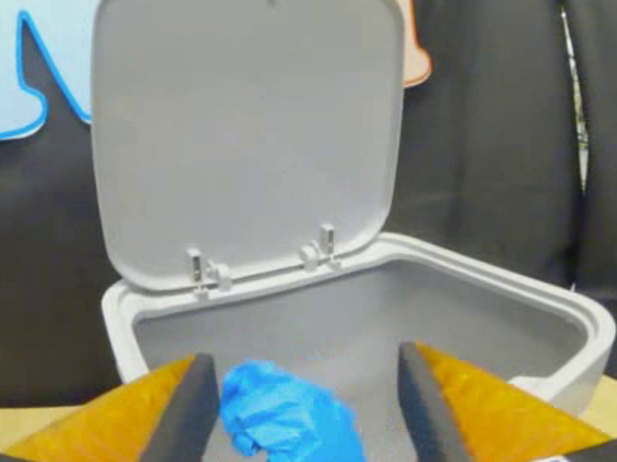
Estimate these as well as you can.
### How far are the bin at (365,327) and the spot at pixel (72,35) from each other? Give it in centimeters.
46.1

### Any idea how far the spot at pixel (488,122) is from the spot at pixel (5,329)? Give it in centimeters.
86.6

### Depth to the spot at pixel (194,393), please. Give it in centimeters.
12.5

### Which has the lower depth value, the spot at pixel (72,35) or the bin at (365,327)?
bin at (365,327)

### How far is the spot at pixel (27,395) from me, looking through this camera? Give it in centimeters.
51.8

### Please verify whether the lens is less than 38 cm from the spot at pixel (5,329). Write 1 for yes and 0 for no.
0

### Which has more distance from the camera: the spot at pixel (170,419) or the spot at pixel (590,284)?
spot at pixel (590,284)

